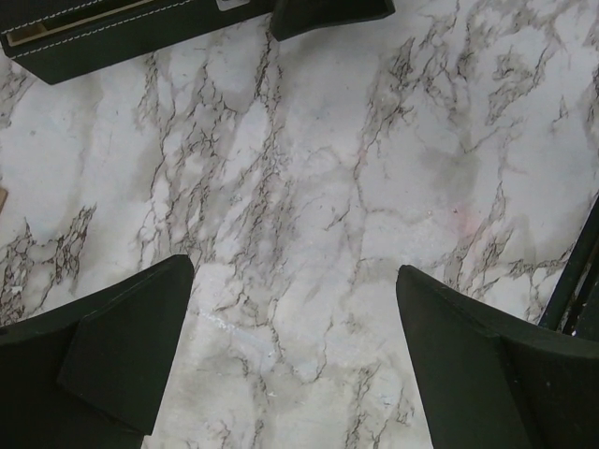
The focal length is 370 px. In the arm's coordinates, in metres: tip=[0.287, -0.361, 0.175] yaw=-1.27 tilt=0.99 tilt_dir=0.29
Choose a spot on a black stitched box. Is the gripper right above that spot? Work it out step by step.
Black stitched box: pixel (63, 39)
Spot straight below the gripper: (290, 272)
Error right in the picture ≈ -0.168 m
Error up in the picture ≈ 0.170 m
Picture right, in the arm's axes = (cos(yaw), sin(yaw)) = (cos(-1.27), sin(-1.27)) = (0.296, -0.955)
Picture up, in the arm's axes = (-sin(yaw), cos(yaw)) = (0.955, 0.296)
Move = error right × picture right + error up × picture up = -0.168 × (0.296, -0.955) + 0.170 × (0.955, 0.296) = (0.113, 0.211) m
New position = tip + move = (0.287, -0.361) + (0.113, 0.211) = (0.400, -0.150) m
Length of the move = √(0.113² + 0.211²) = 0.239 m
Lined up (within 0.02 m)? 0.239 ≥ 0.02, so no
